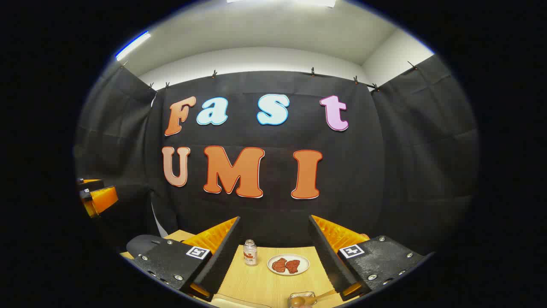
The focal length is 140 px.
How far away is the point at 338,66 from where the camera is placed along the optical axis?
110.5 cm

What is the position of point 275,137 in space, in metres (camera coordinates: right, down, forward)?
(0.008, -0.118, 0.750)

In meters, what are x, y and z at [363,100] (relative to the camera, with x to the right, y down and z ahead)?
(0.659, -0.477, 0.785)

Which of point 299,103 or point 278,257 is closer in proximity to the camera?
point 278,257

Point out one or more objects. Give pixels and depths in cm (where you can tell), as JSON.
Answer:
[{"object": "wooden table", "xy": [261, 282]}, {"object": "small clear dish", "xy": [301, 298]}, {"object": "small jar", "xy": [250, 252], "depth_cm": 45.0}]

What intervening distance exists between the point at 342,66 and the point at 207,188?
1.880 m

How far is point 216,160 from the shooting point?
0.738 m

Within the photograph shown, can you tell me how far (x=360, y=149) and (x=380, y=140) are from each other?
21.1 centimetres

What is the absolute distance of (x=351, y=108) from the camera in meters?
0.776

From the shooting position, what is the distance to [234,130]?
0.756 metres

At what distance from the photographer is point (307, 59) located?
3.472ft

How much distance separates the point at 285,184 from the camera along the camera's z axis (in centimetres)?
72.4

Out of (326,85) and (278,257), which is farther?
(326,85)

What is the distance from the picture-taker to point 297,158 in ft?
2.411

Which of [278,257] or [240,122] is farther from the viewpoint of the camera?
[240,122]

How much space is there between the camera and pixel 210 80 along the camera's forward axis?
0.789 metres

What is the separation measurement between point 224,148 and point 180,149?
326 mm

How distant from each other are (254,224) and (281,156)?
47.7 cm
